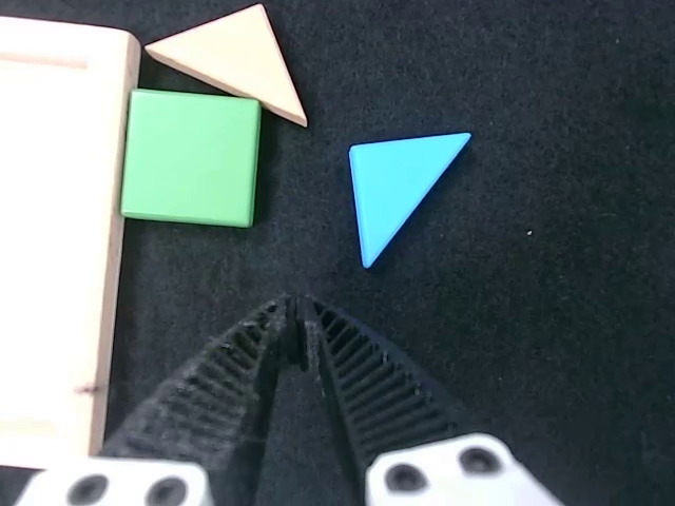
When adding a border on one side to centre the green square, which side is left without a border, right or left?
Right.
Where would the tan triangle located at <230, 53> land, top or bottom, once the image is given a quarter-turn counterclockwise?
Bottom.
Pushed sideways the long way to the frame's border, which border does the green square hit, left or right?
Right.
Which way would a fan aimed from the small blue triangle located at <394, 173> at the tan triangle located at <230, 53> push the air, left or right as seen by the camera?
Left.
